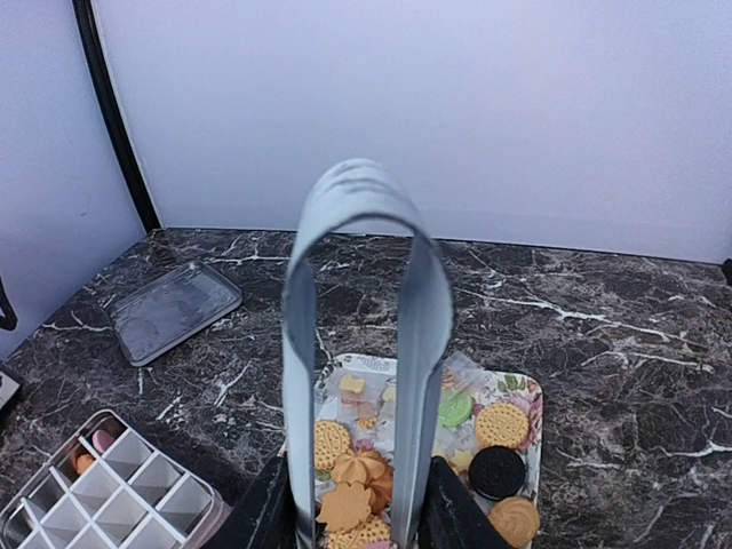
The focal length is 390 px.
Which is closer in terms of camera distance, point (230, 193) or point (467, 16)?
point (467, 16)

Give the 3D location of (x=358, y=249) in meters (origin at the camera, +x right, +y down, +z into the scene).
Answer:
(0.004, -0.039, 0.600)

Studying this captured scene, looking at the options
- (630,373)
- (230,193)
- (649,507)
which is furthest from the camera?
(230,193)

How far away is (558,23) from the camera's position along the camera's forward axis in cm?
37.9

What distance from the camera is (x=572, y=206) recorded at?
20.17 inches

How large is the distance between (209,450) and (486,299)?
35.5cm

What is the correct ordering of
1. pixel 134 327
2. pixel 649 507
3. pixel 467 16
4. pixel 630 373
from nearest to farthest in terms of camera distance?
pixel 649 507 < pixel 630 373 < pixel 467 16 < pixel 134 327

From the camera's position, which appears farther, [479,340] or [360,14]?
[360,14]

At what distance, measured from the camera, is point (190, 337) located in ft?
1.575

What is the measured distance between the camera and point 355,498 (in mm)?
253

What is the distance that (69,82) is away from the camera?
0.594m

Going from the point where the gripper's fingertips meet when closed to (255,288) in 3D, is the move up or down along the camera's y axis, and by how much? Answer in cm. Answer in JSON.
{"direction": "up", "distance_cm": 3.3}

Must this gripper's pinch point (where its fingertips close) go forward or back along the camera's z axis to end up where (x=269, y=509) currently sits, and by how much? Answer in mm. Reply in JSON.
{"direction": "back", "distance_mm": 25}

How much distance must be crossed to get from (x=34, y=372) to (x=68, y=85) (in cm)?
56.9

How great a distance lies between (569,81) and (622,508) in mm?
484

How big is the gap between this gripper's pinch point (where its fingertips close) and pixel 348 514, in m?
0.190

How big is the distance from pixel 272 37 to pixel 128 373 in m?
0.528

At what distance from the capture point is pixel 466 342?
0.408 meters

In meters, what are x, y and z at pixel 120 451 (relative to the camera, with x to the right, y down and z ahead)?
(-0.213, 0.159, 0.286)

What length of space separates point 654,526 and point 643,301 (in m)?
0.291

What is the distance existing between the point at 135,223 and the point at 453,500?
3.097 feet

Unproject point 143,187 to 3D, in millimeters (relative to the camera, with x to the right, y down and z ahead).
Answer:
(-494, -206, 806)

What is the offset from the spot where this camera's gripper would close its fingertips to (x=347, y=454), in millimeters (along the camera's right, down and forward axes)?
(-7, 92, 199)

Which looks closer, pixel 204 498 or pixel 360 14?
pixel 204 498

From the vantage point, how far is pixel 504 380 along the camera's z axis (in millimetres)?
339

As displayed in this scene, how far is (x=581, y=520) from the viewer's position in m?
0.225

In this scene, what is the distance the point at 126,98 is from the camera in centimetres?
68.1
